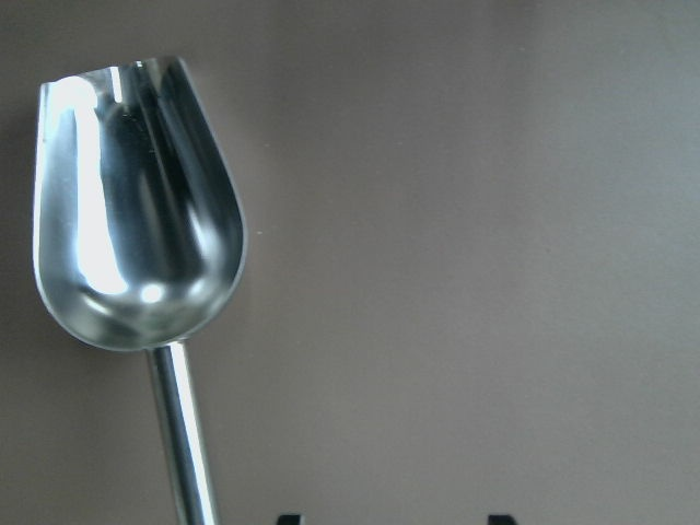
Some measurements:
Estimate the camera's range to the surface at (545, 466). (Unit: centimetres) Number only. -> 28.8
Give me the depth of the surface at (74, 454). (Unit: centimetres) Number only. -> 27.3
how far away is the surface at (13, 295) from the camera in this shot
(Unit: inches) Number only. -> 10.5
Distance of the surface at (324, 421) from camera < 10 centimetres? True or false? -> false
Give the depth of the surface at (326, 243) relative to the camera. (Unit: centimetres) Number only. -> 27.4
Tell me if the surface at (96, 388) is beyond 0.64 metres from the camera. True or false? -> false
